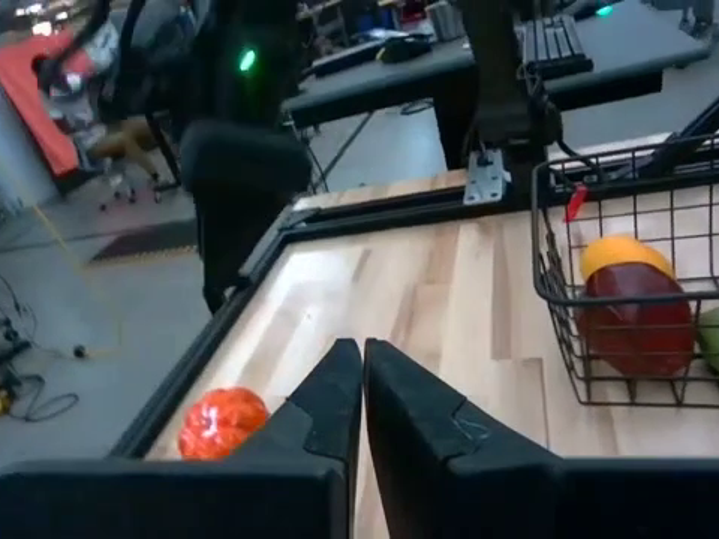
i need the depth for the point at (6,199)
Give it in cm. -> 525.7 centimetres
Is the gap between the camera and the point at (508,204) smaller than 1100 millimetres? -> Yes
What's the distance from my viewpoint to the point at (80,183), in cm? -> 567.3 centimetres
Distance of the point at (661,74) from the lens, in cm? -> 85.7 centimetres
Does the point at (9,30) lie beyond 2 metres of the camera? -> Yes
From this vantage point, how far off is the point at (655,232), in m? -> 0.541 metres
